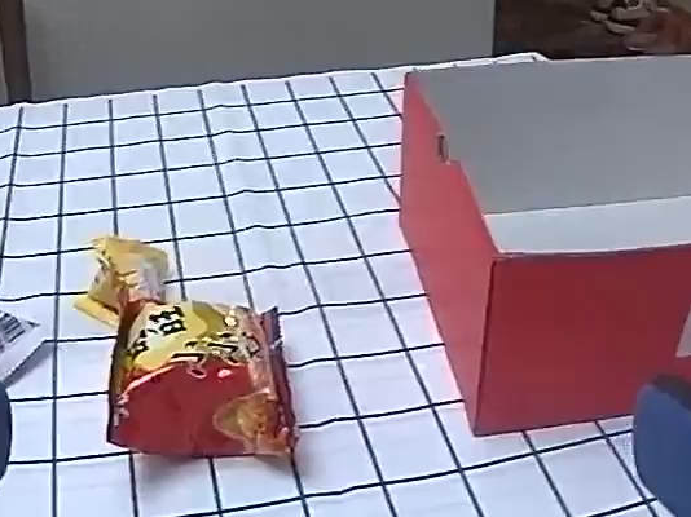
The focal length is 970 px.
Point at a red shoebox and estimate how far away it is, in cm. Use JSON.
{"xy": [608, 224], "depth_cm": 62.0}
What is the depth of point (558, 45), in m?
2.91
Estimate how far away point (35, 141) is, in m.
0.74
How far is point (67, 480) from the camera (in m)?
0.43
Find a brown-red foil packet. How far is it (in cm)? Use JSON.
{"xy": [199, 381], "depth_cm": 42.2}
